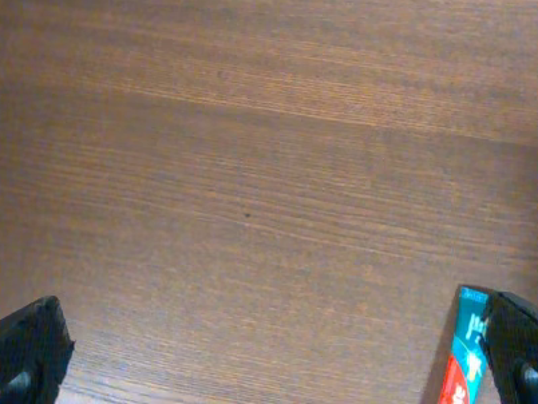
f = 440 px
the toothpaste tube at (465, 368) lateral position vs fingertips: 13.8 centimetres to the right
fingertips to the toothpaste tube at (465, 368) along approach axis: 15.2 centimetres
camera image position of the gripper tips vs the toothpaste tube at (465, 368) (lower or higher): higher
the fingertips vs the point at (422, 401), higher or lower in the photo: higher
